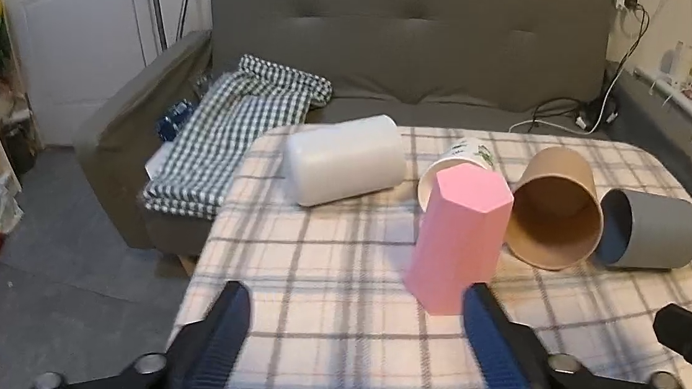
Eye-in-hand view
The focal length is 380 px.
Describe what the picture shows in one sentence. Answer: Several cups and containers, most lying on their sides, sit on a plaid-covered table in front of a grey sofa.
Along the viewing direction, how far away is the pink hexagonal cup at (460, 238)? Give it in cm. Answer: That's 22.2 centimeters.
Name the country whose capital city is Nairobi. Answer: Nairobi is the capital of Kenya.
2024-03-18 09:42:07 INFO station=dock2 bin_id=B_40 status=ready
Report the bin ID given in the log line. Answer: The bin ID is B_40.
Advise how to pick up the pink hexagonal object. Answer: Grip its sides gently, then lift straight up.
